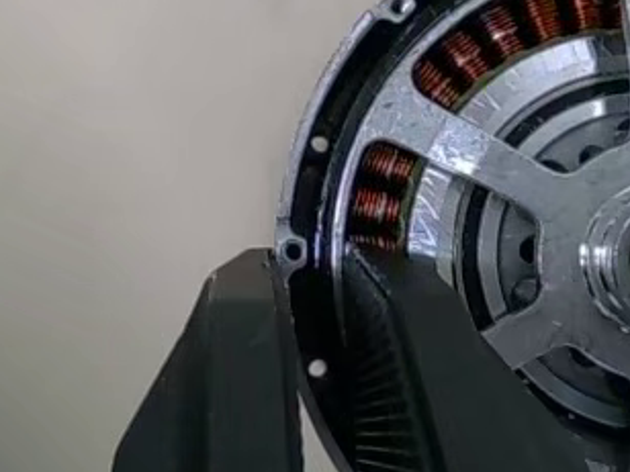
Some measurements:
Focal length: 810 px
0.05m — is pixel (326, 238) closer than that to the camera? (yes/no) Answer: No
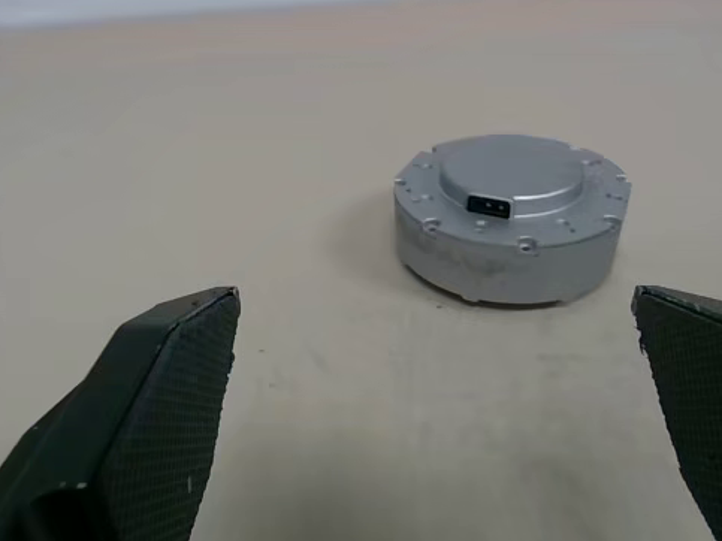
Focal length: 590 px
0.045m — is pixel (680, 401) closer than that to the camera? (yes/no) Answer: No
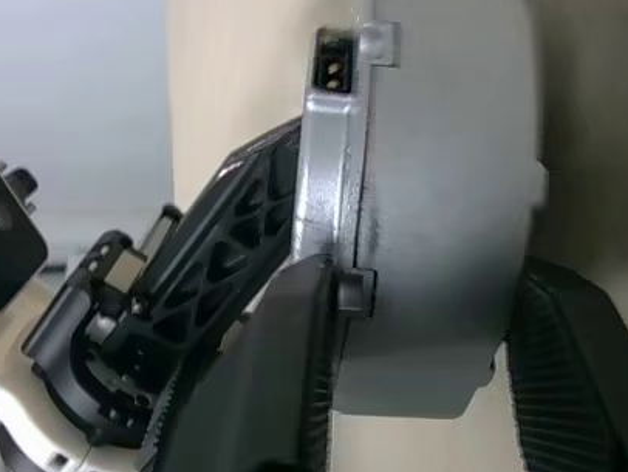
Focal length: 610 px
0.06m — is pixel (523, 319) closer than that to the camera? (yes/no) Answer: No
